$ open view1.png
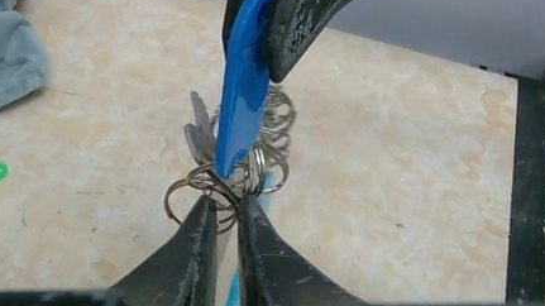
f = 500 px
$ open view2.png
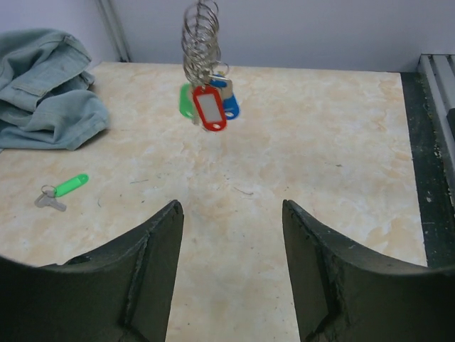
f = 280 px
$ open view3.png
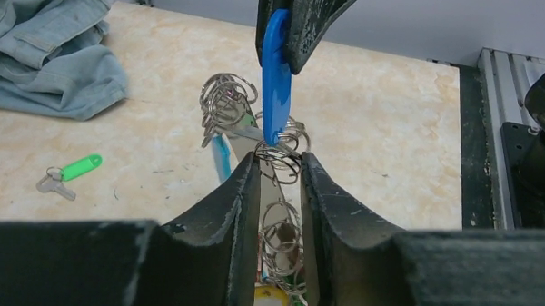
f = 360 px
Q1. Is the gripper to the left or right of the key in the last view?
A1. Right

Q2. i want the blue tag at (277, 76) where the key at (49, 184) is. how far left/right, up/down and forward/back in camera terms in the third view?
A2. 26 cm to the left / 9 cm down / 28 cm forward

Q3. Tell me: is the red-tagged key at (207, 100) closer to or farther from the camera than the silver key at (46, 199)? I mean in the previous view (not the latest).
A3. Closer

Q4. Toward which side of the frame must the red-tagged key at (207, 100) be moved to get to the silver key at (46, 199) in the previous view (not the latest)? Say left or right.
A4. Left

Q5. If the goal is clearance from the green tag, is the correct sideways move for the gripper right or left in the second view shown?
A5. Right

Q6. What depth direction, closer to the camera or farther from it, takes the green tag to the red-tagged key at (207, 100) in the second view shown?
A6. Closer

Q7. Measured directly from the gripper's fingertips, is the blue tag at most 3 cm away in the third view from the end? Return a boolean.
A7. False

